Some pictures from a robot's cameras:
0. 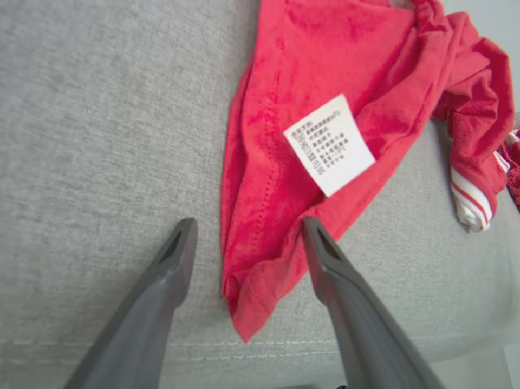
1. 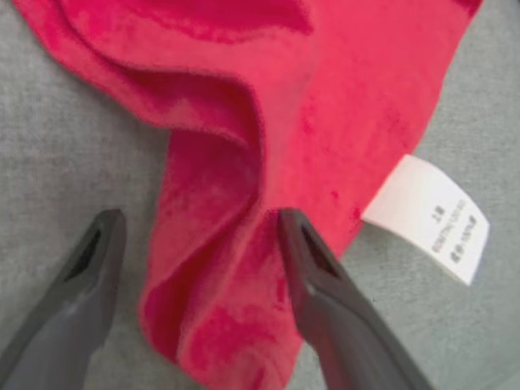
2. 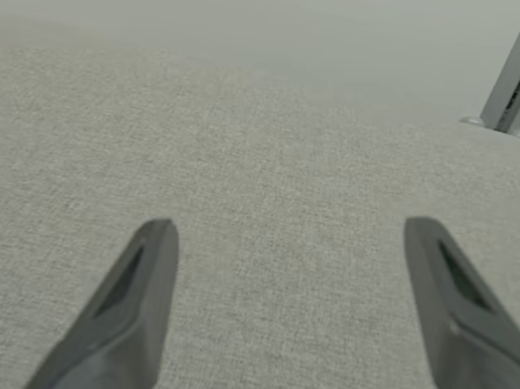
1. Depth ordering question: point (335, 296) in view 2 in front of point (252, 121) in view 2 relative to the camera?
yes
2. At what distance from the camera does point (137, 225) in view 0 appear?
9.0 centimetres
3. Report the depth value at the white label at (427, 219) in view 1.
11.4 centimetres
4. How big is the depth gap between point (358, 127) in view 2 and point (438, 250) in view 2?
29.0 centimetres
